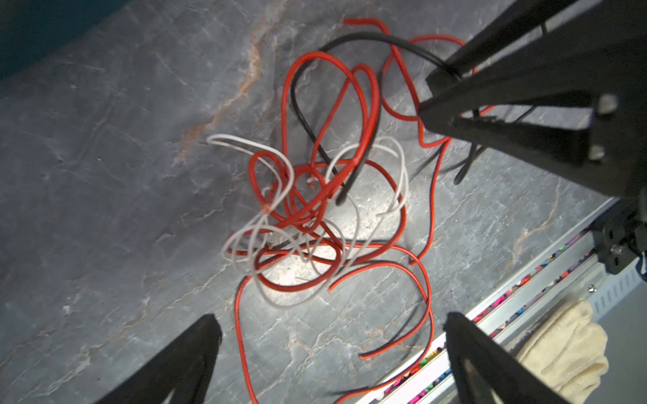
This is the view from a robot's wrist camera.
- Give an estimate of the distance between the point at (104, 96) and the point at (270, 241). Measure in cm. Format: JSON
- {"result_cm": 13.0}
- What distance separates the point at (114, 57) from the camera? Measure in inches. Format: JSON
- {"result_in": 5.3}
